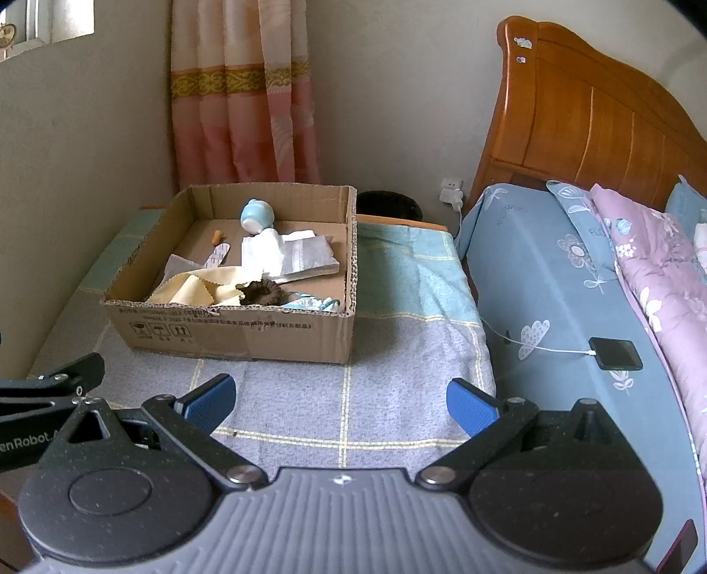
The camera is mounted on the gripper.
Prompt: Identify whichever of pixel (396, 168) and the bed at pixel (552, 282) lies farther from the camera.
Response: I think pixel (396, 168).

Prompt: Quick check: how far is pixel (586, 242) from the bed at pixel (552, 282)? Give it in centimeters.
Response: Looks like 26.1 cm.

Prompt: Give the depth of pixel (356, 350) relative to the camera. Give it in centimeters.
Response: Maybe 34.9 cm.

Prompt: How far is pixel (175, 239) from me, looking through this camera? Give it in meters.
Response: Somewhere near 0.418 m.

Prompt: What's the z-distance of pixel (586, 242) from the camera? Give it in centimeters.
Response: About 73.9 cm from the camera.

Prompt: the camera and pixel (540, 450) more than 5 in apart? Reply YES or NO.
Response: NO

